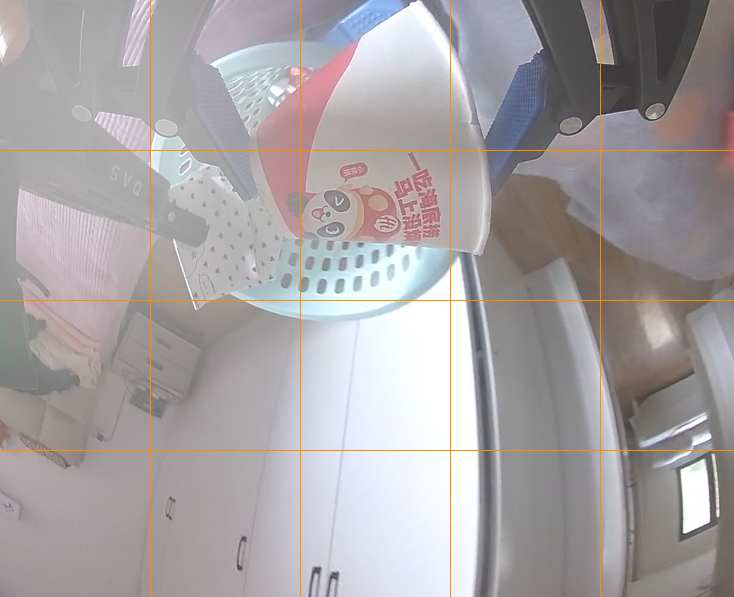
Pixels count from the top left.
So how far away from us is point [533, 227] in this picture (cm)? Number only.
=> 105.2
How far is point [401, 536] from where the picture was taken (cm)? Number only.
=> 46.9
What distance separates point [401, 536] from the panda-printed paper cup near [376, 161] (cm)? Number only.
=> 60.2
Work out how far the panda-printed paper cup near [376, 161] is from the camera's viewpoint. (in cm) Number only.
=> 9.3
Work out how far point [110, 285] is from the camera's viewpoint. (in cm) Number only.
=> 70.6
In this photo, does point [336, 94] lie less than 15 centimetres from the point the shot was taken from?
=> Yes
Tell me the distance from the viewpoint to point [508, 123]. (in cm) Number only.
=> 7.8
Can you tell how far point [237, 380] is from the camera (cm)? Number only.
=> 134.4
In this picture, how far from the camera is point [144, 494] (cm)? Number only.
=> 142.1
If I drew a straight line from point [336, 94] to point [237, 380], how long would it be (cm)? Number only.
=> 144.6
